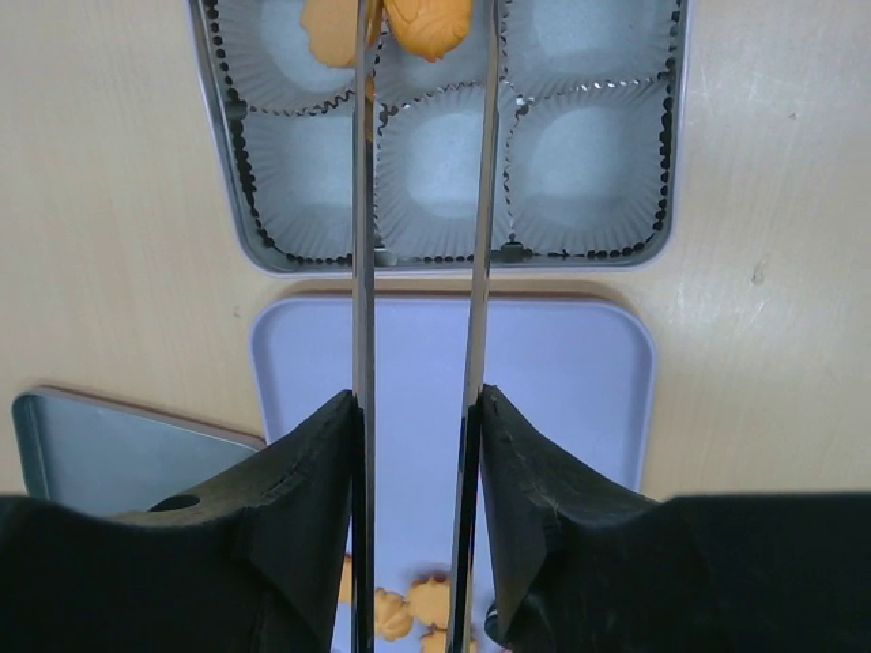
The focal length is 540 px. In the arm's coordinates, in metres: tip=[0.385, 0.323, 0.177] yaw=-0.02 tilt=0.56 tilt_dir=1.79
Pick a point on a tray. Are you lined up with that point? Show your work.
Tray: pixel (573, 361)
Going straight down, the gripper lands at: (467, 280)
Gap right in the image ~ 0.057 m
Gap up in the image ~ -0.044 m
Image right, in the arm's axes = (cos(yaw), sin(yaw)) = (cos(-0.02), sin(-0.02)) = (1.000, -0.020)
Image up, in the arm's axes = (-sin(yaw), cos(yaw)) = (0.020, 1.000)
Move = gap right * image right + gap up * image up = 0.057 * (1.000, -0.020) + (-0.044) * (0.020, 1.000) = (0.056, -0.045) m
New position = tip + move = (0.385, 0.323) + (0.056, -0.045) = (0.441, 0.278) m
Length of the move = sqrt(0.056**2 + (-0.045)**2) = 0.072 m
Lined up (within 0.02 m)? 0.072 >= 0.02, so no
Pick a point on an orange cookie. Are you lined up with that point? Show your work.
Orange cookie: pixel (430, 595)
Going straight down, the gripper lands at: (467, 280)
Gap right in the image ~ -0.024 m
Gap up in the image ~ -0.216 m
Image right, in the arm's axes = (cos(yaw), sin(yaw)) = (cos(-0.02), sin(-0.02)) = (1.000, -0.020)
Image up, in the arm's axes = (-sin(yaw), cos(yaw)) = (0.020, 1.000)
Move = gap right * image right + gap up * image up = -0.024 * (1.000, -0.020) + (-0.216) * (0.020, 1.000) = (-0.028, -0.216) m
New position = tip + move = (0.385, 0.323) + (-0.028, -0.216) = (0.357, 0.107) m
Length of the move = sqrt((-0.028)**2 + (-0.216)**2) = 0.218 m
Lined up (within 0.02 m)? 0.218 >= 0.02, so no
